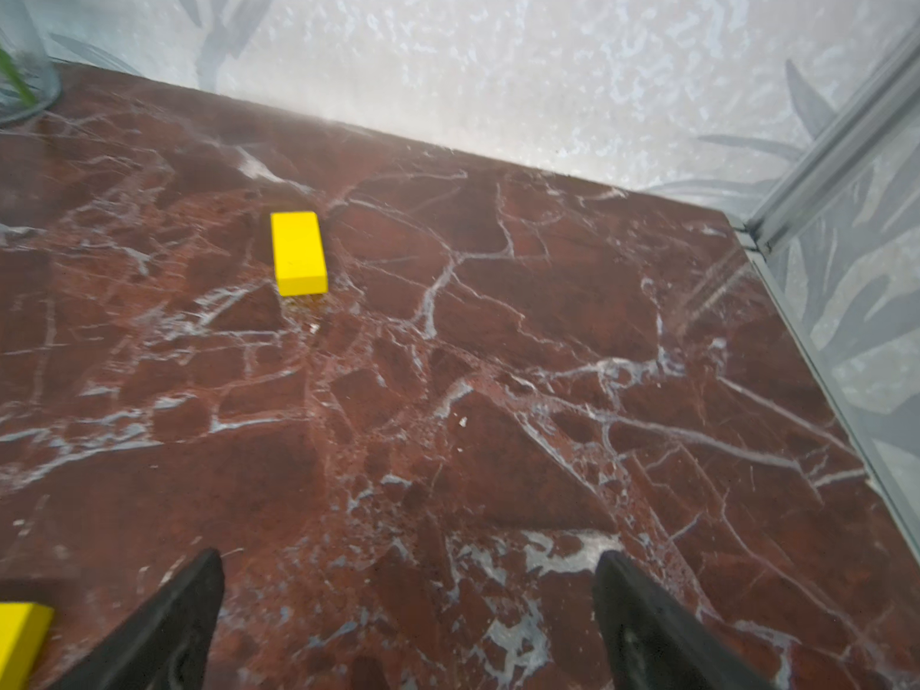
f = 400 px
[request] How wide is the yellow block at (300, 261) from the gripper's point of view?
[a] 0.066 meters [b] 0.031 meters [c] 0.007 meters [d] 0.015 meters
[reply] b
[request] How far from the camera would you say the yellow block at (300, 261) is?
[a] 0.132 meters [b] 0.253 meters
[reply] b
